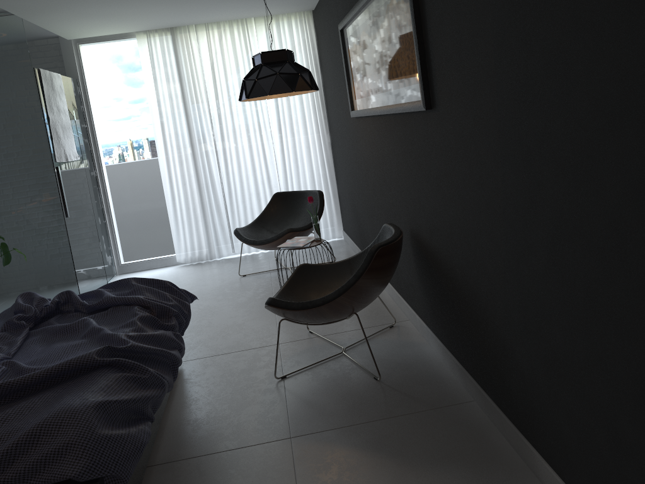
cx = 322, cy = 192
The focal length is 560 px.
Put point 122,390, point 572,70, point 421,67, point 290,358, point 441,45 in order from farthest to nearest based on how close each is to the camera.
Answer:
1. point 290,358
2. point 421,67
3. point 441,45
4. point 122,390
5. point 572,70

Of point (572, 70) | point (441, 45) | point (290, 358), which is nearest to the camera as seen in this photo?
point (572, 70)

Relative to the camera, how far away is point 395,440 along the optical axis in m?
2.33

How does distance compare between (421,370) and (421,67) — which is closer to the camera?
(421,67)

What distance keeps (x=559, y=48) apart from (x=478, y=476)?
5.03ft

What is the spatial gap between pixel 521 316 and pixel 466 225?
1.64ft

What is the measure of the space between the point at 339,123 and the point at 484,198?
3.32m

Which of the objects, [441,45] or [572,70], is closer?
[572,70]

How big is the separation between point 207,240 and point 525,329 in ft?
14.9

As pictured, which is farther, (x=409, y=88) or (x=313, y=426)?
(x=409, y=88)

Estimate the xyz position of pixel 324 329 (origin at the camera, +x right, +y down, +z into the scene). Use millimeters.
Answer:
(14, 901, 3646)

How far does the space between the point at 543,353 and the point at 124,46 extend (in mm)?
5297

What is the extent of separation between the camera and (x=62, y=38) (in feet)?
18.6

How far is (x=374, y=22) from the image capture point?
130 inches

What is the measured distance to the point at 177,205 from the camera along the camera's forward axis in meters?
5.98

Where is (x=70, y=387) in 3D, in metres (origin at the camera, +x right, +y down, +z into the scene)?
(-0.93, 0.72, 2.06)

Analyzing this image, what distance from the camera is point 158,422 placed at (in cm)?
264

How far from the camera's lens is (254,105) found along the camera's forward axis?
592cm

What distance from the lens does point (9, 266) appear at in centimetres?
473

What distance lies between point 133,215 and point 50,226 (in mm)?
1332

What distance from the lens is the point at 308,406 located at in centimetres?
270

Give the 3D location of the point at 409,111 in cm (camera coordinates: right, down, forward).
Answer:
(43, -41, 279)

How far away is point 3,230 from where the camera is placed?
4688mm
